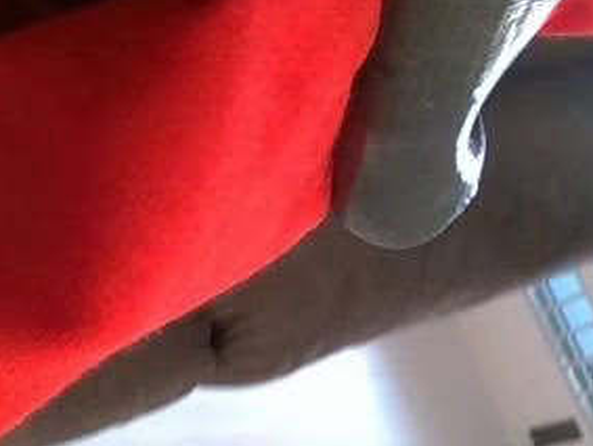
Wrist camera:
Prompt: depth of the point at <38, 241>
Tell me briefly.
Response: I'd say 5.7 centimetres.

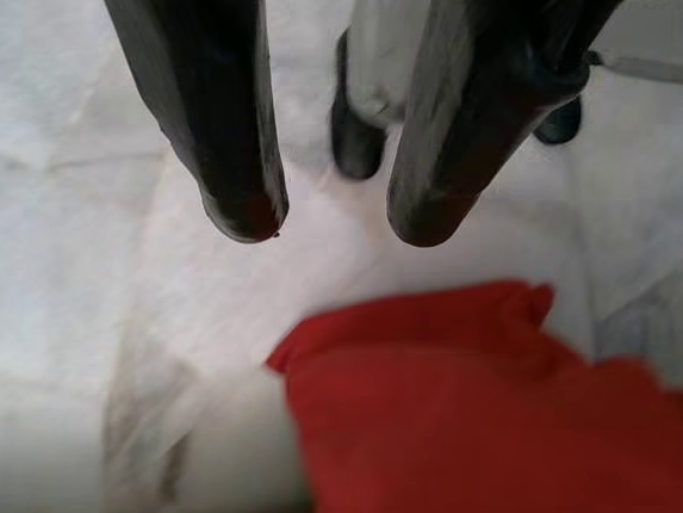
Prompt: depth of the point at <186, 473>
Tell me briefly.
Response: I'd say 62.3 centimetres.

